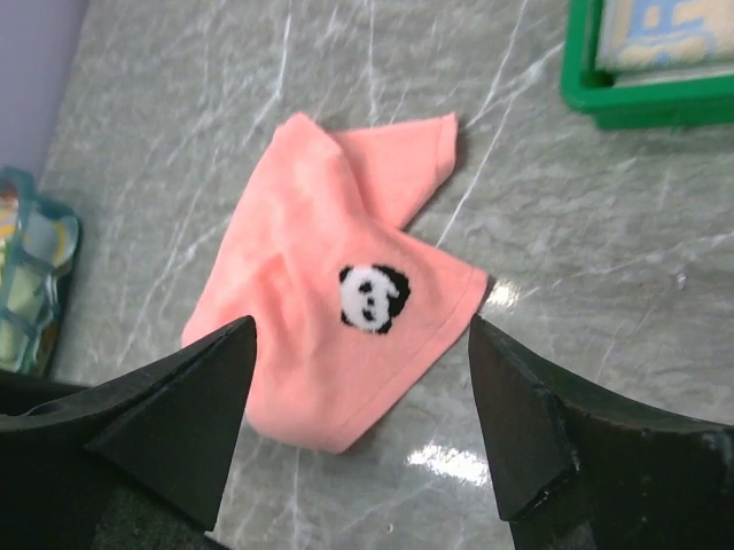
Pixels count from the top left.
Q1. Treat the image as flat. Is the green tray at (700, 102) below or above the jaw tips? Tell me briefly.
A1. The green tray at (700, 102) appears above the jaw tips in the image.

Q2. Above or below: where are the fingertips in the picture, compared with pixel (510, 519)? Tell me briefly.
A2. In the picture, the fingertips are above pixel (510, 519).

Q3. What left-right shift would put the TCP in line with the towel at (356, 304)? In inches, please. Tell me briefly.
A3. Roughly 0.5 inches left.

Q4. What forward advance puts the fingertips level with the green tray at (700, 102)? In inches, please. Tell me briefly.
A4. 5.6 inches from the fingertips.

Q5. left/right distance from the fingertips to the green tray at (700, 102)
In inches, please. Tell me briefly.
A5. I'd say 7.0 inches right.

